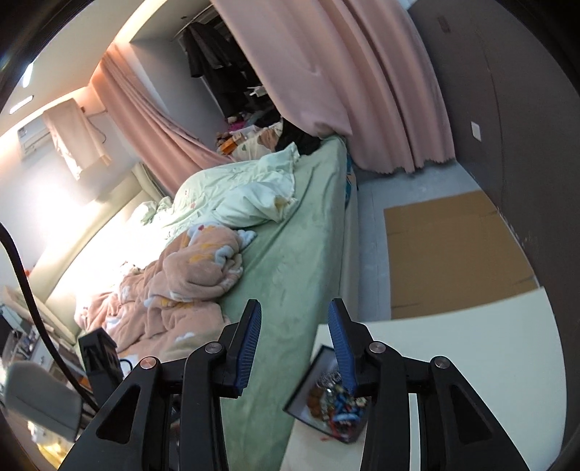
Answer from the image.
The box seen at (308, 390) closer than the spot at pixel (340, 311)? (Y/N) N
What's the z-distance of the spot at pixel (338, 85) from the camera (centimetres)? The spot at pixel (338, 85) lies at roughly 111.4 centimetres from the camera.
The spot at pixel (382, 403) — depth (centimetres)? The camera depth at the spot at pixel (382, 403) is 5.3 centimetres.
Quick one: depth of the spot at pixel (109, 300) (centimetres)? The spot at pixel (109, 300) sits 93.1 centimetres from the camera.
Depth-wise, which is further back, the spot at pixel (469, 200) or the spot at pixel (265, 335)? Comparing the spot at pixel (265, 335) and the spot at pixel (469, 200), the more distant object is the spot at pixel (469, 200).
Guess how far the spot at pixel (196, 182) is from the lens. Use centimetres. The spot at pixel (196, 182) lies at roughly 149.9 centimetres from the camera.
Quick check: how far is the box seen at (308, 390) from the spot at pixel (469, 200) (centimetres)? Going straight from the box seen at (308, 390) to the spot at pixel (469, 200) covers 127.5 centimetres.
